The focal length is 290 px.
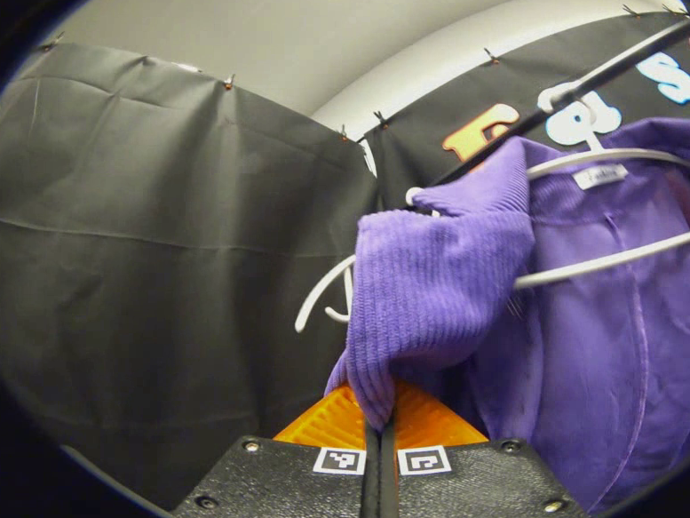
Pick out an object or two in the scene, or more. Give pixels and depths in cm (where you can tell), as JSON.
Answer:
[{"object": "purple garment", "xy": [615, 334], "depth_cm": 11.4}, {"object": "black rail", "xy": [615, 68]}, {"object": "white hanger", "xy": [643, 251]}]

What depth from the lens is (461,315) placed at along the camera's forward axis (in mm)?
106

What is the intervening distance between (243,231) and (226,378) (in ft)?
1.144

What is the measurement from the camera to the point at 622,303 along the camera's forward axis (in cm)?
11.7

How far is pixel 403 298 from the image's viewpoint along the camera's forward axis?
10.7cm

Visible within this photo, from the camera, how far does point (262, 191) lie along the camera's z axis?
0.676 m

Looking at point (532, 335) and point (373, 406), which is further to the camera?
point (532, 335)

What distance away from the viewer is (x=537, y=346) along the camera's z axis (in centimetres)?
14.0

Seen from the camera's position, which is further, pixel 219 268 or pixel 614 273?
pixel 219 268

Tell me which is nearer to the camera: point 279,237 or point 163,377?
point 163,377

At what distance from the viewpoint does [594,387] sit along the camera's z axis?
10.6 centimetres

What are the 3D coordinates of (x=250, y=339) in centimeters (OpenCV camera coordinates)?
(-18.7, 18.0, 51.7)

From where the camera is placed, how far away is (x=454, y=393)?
155 millimetres

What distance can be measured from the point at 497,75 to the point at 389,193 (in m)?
0.635

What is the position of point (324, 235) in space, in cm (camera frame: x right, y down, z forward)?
(-5.7, -7.4, 77.6)

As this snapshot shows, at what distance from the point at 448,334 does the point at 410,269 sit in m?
0.034

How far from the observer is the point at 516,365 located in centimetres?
14.2

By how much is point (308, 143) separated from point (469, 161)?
2.367 feet
